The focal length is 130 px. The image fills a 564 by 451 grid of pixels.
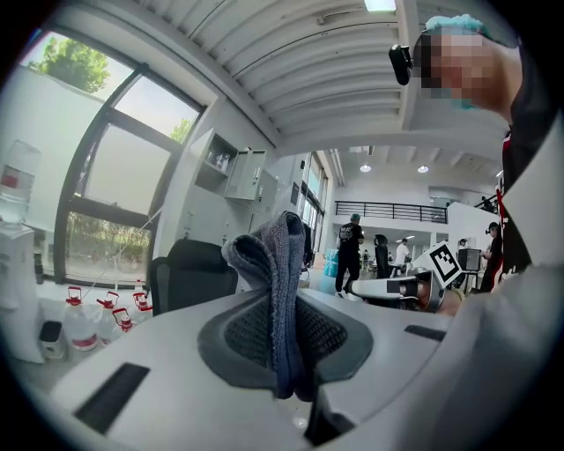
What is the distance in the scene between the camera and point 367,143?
153.3cm

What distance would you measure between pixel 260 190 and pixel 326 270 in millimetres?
4252

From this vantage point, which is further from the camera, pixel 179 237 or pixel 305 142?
pixel 305 142

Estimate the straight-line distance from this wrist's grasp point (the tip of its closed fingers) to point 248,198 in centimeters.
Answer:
88.9

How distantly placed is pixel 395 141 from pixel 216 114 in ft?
7.506

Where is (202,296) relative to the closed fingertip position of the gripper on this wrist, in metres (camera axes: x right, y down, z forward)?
(-0.506, 0.401, 0.599)

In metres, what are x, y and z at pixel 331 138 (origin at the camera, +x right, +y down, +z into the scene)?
(0.718, -1.230, 1.673)

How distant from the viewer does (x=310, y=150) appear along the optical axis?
202.8 cm

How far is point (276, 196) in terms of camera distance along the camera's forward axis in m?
1.584

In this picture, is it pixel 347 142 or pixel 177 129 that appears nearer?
pixel 177 129

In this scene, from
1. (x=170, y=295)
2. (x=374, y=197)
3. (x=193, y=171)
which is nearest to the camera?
(x=170, y=295)

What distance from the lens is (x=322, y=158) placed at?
540.1 centimetres

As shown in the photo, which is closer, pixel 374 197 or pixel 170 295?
pixel 170 295

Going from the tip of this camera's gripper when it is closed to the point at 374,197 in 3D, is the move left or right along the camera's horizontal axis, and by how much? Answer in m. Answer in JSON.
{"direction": "right", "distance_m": 5.025}

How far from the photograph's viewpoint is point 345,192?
724.7 cm

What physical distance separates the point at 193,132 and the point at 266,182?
1020 millimetres

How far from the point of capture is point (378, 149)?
15.465ft

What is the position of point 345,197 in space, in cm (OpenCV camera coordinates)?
(365.8, -152.8, 726.7)

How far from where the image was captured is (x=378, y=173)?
6291 millimetres

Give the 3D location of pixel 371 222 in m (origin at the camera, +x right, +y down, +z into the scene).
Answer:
(4.894, -0.091, 6.534)

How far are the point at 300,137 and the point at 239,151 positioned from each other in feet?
4.601

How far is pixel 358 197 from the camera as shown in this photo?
6876mm

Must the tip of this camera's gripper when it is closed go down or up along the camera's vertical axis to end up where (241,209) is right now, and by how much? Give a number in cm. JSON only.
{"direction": "up", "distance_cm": 18.4}

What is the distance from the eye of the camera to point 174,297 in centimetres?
61.3

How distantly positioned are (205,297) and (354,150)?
7.097 metres

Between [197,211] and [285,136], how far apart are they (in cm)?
207.0

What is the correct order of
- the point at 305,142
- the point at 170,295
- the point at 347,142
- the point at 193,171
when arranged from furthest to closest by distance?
the point at 305,142
the point at 347,142
the point at 193,171
the point at 170,295
